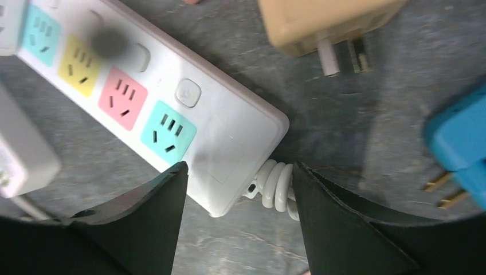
Prompt: When a scanner sweeps this picture from top to bottom, does it reach the blue plastic plug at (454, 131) later than the tan cube adapter?
Response: Yes

Prompt: With x increasing rightward, is the step dx from the blue plastic plug to the image centre positive?
Response: No

Prompt: To give the tan cube adapter more sideways clearance from the white power strip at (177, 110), which way should the tan cube adapter be slid in the image, right or left?
Response: Right

Prompt: After mirroring the image left-to-right, would the white power strip sit to the right or left of the blue plastic plug?
Response: Right

Prompt: Pushing a blind up over this picture from the bottom, which disappears first: the tan cube adapter or the blue plastic plug?
Response: The blue plastic plug

